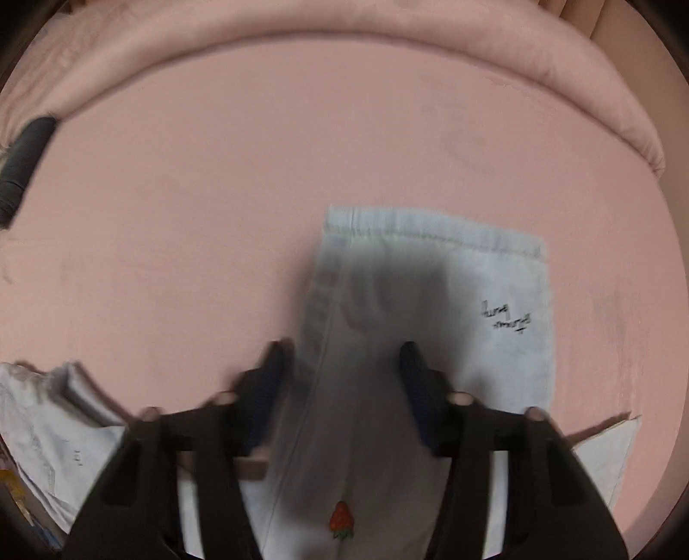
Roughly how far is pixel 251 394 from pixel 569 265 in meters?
0.170

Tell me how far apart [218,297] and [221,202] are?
1.96 inches

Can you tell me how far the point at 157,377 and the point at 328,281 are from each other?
3.79 inches

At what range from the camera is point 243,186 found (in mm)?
122

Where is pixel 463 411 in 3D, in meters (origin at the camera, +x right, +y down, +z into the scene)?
(0.034, 0.038, 0.066)

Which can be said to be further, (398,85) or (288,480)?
(398,85)

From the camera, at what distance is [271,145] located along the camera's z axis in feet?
0.423

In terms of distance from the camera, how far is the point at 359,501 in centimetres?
8.6

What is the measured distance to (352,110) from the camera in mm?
136

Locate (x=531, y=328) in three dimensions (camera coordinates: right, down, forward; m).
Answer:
(0.090, 0.023, 0.105)

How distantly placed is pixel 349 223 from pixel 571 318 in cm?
13.2

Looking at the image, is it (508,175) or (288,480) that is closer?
(288,480)

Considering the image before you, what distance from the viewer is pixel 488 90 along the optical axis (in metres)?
0.150

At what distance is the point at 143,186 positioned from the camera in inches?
4.90

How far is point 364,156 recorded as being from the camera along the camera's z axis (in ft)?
0.416

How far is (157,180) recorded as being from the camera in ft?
0.411

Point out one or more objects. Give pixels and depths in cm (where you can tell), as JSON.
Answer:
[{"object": "pink bed", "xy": [215, 172], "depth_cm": 12.5}, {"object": "rolled pink quilt", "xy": [388, 48]}, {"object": "dark rolled garment", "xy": [24, 160]}]
